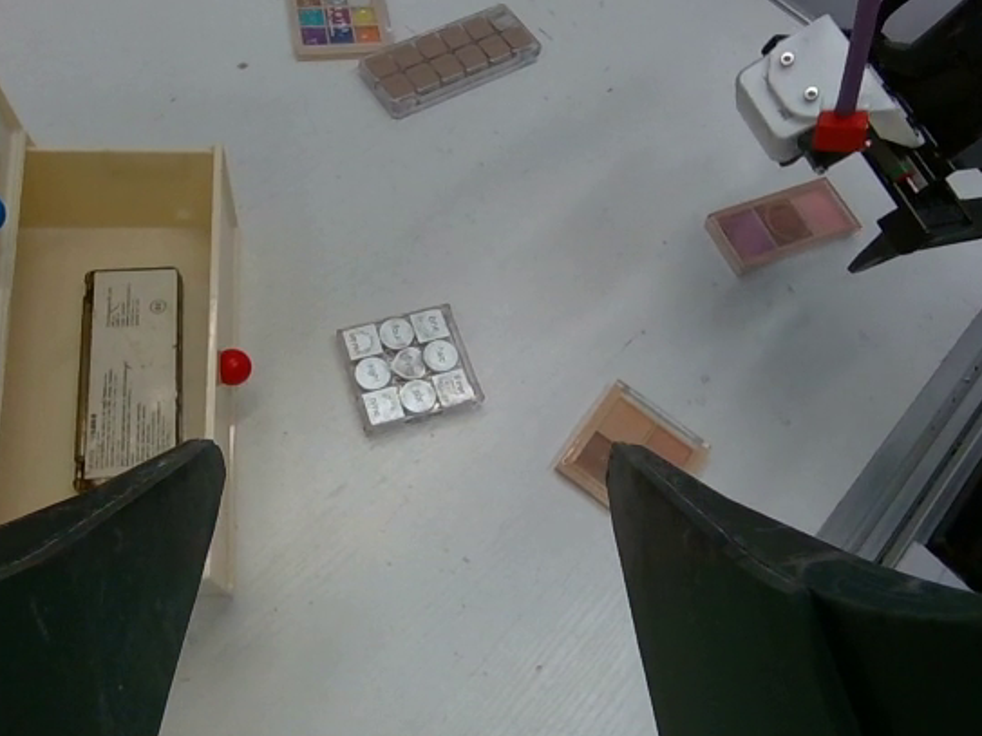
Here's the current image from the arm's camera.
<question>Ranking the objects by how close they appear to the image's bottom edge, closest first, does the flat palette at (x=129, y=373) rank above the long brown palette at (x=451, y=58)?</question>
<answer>Yes</answer>
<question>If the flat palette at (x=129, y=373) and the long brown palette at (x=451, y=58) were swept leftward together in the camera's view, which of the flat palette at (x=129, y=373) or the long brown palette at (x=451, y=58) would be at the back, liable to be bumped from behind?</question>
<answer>The long brown palette</answer>
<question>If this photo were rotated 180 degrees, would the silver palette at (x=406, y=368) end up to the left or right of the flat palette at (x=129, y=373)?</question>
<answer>Left</answer>
